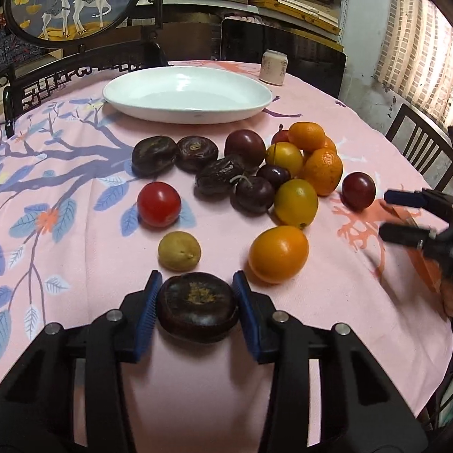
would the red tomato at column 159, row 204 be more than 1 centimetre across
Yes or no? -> yes
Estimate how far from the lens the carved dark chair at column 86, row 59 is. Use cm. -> Roughly 31.1 centimetres.
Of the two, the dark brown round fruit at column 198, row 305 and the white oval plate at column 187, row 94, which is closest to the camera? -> The dark brown round fruit, I think.
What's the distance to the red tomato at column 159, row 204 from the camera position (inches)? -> It's about 5.4 inches away.
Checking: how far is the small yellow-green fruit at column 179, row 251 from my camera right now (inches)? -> Its depth is about 4.7 inches.
